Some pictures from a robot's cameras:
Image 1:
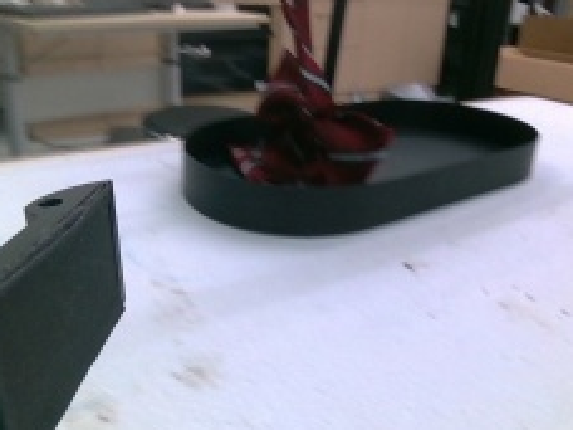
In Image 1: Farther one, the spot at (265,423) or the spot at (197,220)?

spot at (197,220)

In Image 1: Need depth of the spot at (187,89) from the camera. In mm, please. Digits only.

2836

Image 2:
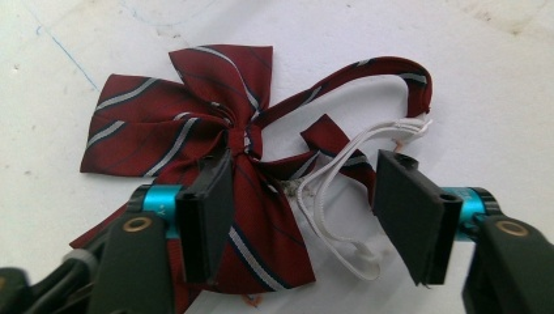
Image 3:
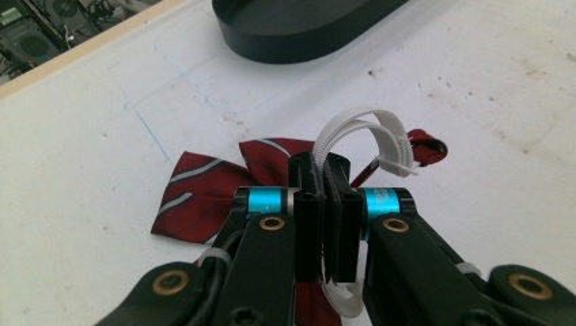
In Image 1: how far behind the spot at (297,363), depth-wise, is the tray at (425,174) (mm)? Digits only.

118

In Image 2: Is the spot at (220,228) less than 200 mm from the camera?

yes

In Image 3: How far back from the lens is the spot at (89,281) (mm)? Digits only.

188

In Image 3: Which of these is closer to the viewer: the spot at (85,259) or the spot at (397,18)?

spot at (85,259)

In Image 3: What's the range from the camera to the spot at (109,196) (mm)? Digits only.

220

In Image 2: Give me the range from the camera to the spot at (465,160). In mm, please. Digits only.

132

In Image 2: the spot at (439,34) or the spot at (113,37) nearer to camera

spot at (439,34)

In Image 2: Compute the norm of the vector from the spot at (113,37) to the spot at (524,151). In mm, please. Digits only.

253

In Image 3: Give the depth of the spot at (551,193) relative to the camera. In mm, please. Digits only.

172

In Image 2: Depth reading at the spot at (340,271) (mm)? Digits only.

123

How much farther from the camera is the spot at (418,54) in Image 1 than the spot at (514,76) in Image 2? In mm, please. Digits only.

3111

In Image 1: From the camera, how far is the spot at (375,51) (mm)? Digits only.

3096

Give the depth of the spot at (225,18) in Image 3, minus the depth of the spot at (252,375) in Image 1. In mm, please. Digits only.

99

